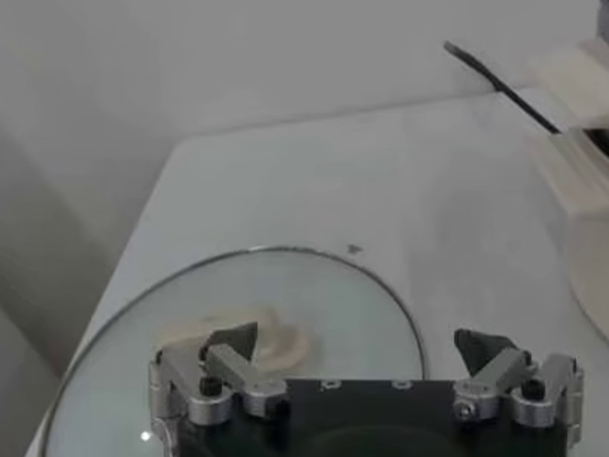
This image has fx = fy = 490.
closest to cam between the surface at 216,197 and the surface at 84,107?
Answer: The surface at 216,197.
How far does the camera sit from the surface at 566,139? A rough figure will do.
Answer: About 12 in.
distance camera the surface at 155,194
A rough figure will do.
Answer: About 24 in.
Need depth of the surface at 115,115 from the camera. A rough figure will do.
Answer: About 27 in.
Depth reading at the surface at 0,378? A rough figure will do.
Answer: About 28 in.
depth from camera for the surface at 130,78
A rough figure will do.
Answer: About 26 in.
